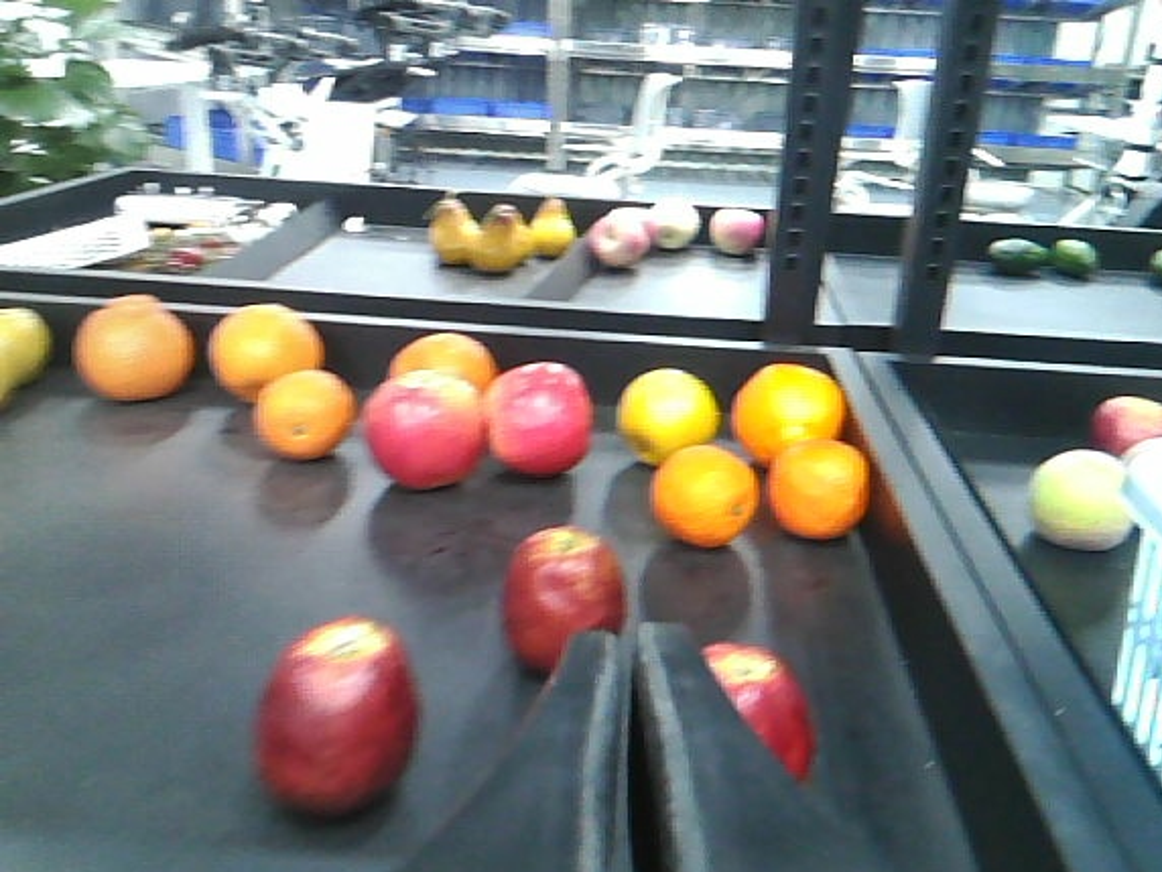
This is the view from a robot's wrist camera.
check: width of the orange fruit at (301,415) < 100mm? Yep.
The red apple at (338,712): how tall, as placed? Its top is 83mm up.
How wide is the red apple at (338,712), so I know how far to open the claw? Looks like 69mm.
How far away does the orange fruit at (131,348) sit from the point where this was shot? I'd say 911mm.
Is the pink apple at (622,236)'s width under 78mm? Nope.
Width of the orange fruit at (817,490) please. I'd say 72mm.
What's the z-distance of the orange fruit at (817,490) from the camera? About 720mm from the camera.
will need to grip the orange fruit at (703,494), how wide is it Something like 74mm.
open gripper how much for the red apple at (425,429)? Something like 92mm.
